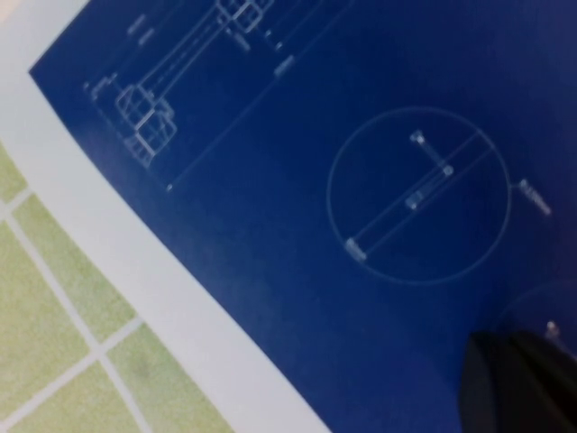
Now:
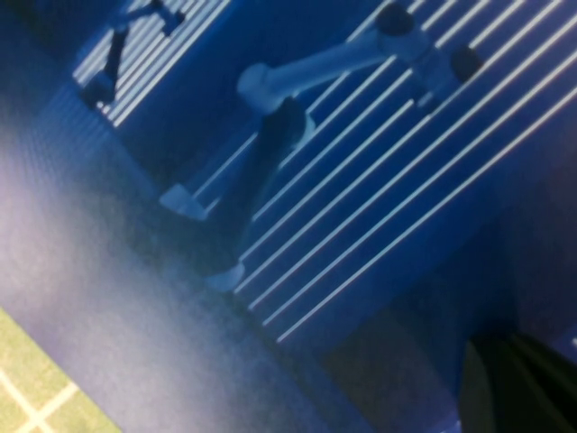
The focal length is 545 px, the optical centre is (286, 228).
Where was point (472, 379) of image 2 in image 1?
on the gripper
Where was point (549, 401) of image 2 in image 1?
on the gripper
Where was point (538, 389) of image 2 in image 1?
on the gripper
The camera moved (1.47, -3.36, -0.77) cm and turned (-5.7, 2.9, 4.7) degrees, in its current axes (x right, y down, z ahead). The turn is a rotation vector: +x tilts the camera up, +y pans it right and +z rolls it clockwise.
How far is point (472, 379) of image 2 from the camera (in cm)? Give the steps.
In image 1: it moves with the camera, so can't triangulate
Depth ≈ 11.0 cm
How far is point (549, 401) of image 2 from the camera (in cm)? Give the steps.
In image 1: it moves with the camera, so can't triangulate
Depth ≈ 8.7 cm
